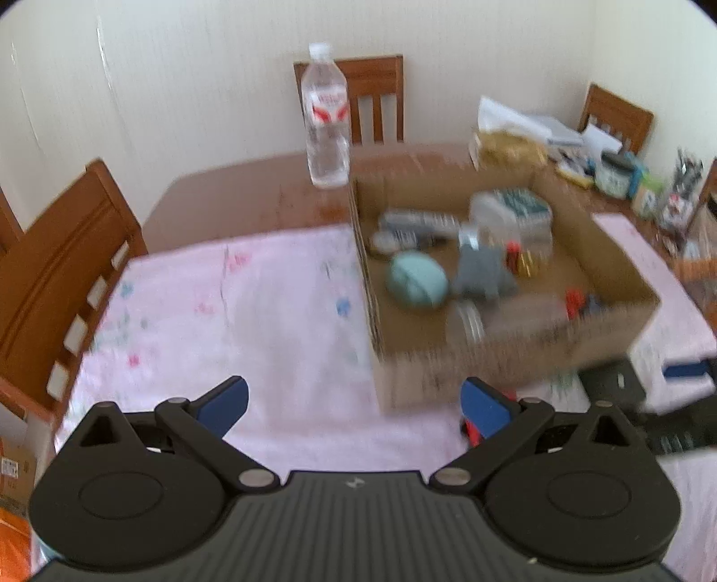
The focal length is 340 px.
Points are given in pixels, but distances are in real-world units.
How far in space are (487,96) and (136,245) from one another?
132.6cm

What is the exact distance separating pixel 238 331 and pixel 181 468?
24.7 cm

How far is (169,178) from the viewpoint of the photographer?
3.794 feet

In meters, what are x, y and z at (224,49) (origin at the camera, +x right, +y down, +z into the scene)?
(-0.455, -0.875, 0.852)

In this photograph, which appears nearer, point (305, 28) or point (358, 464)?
point (358, 464)

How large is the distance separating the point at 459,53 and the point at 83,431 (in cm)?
140.3

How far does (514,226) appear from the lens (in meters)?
0.308

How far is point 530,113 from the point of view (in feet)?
3.665

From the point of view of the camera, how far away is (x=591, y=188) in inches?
18.87

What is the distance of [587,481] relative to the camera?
0.048 metres

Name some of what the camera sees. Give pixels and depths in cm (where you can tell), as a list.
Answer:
- water bottle [326, 121]
- box [493, 367]: 20.4 cm
- red train [471, 432]

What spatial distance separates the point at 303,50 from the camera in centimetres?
91.1

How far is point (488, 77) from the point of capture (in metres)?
1.032

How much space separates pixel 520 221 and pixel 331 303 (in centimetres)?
20.9

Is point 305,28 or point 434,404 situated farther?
point 305,28

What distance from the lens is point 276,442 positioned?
0.723 ft

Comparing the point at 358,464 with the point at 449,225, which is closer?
the point at 358,464

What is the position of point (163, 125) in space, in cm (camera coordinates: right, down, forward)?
(-73.4, -67.5, 99.7)
